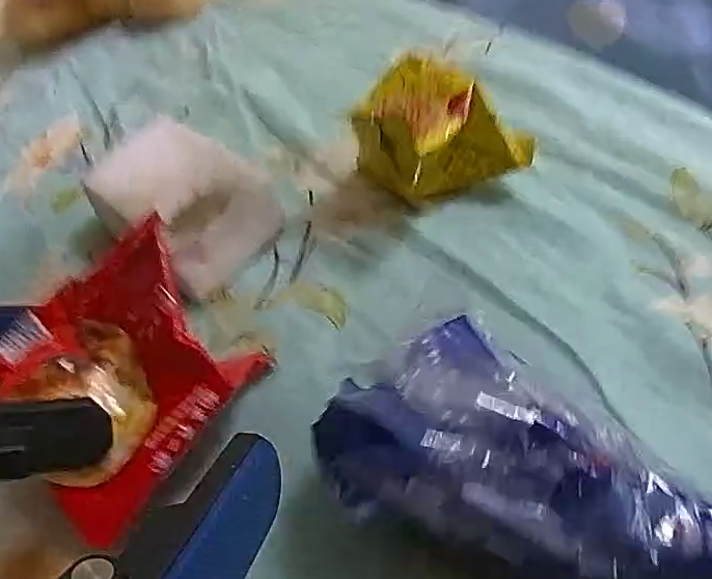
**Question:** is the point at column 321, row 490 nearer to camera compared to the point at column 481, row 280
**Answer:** yes

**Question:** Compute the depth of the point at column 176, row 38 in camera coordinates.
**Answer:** 39.3 centimetres

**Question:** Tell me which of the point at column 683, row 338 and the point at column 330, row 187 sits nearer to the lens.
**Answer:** the point at column 683, row 338

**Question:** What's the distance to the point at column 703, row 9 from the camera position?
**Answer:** 33.1 centimetres

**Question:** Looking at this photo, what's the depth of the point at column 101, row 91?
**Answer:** 36.2 centimetres

